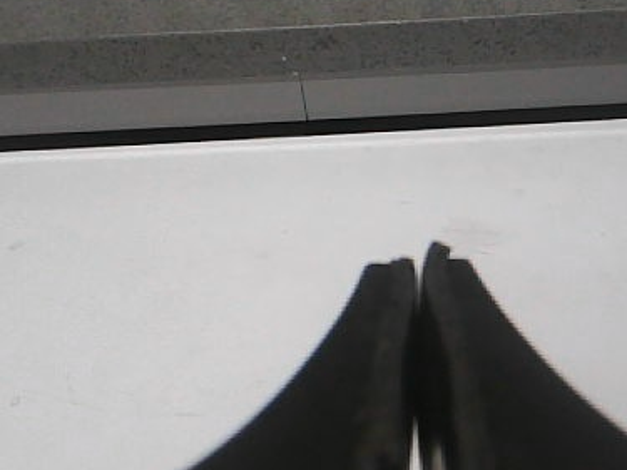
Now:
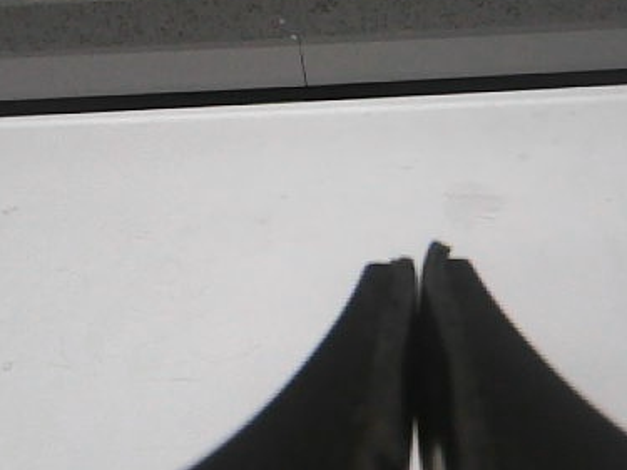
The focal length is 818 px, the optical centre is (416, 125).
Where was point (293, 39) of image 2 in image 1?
[294, 75]
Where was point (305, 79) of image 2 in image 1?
[305, 114]
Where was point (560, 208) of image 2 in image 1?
[555, 243]
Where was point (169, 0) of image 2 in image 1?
[173, 39]
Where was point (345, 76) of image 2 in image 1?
[344, 110]
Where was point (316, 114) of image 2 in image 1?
[317, 148]
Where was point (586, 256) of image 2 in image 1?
[580, 291]
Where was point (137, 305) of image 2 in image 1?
[141, 340]
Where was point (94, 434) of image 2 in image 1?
[99, 469]
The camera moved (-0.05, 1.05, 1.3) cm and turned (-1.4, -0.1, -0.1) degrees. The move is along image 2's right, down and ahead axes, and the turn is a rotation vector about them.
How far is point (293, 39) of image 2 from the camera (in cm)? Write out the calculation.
In image 1: (294, 75)
Lens distortion: small
Corrected for the turn = (294, 75) rotated by (1.4, 0.1, 0.1) degrees = (295, 55)
Parallax in y = 55 - 39 = 16 px
Pixels from centre = 55 - 125 = -70 px
Depth = (focal length * move down - pixels from centre * move ahead) / parallax = (818 * 1.05 - (-70) * 1.3) / 16 = (858.9 - (-91)) / 16 = 949.9 / 16 = 59.4 cm
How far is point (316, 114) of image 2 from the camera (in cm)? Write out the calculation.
In image 1: (317, 148)
Lens distortion: small
Corrected for the turn = (317, 148) rotated by (1.4, 0.1, 0.1) degrees = (318, 128)
Parallax in y = 128 - 114 = 14 px
Pixels from centre = 128 - 125 = 3 px
Depth = (focal length * move down - pixels from centre * move ahead) / parallax = (818 * 1.05 - 3 * 1.3) / 14 = (858.9 - 3.9) / 14 = 855 / 14 = 61.1 cm
